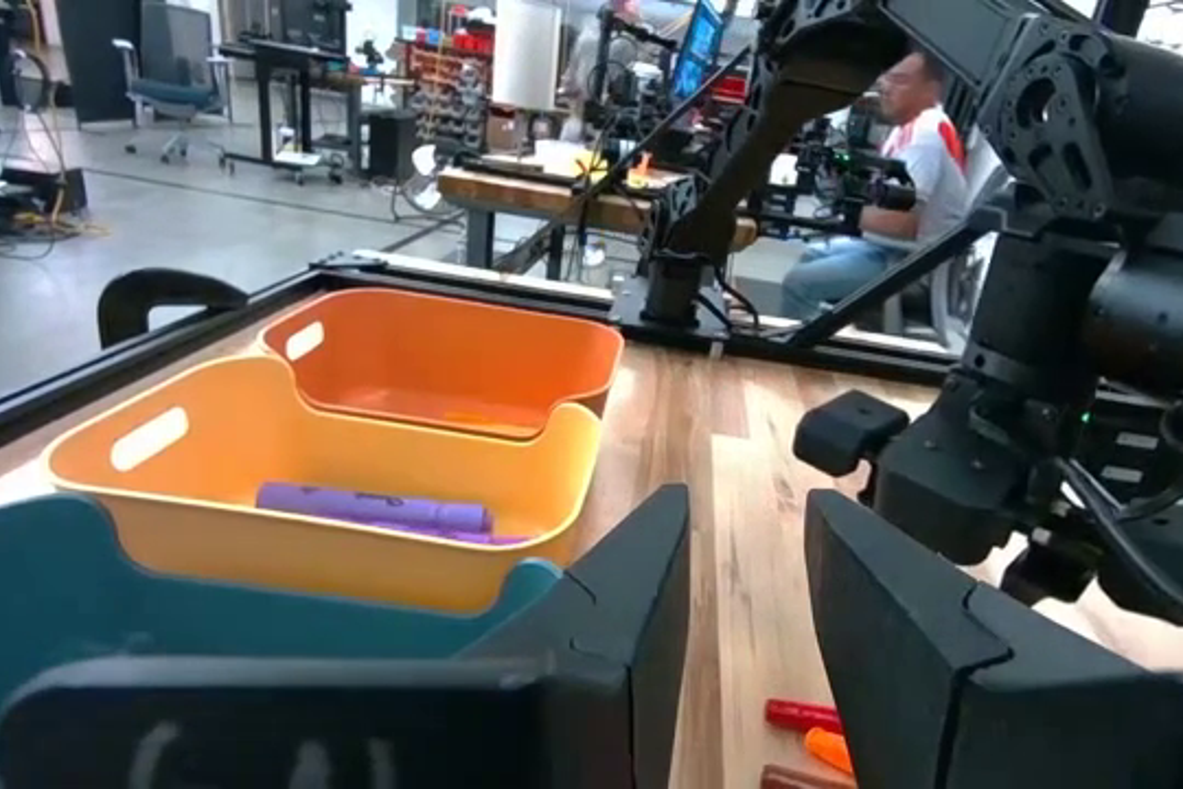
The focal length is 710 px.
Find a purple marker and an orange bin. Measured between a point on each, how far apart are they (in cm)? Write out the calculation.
Purple marker: at (432, 516), depth ~ 36.5 cm
Orange bin: at (421, 360), depth ~ 55.7 cm
Offset across the image ~ 12.1 cm
Depth offset = 55.7 - 36.5 = 19.2 cm
Distance = sqrt(offset across the image**2 + depth offset**2) = sqrt(12.1**2 + 19.2**2) = 22.7 cm
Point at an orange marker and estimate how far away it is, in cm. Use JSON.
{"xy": [820, 748], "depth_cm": 30.4}
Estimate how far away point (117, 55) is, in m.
3.941
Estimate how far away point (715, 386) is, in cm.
69.1
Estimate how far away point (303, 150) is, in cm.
415.5
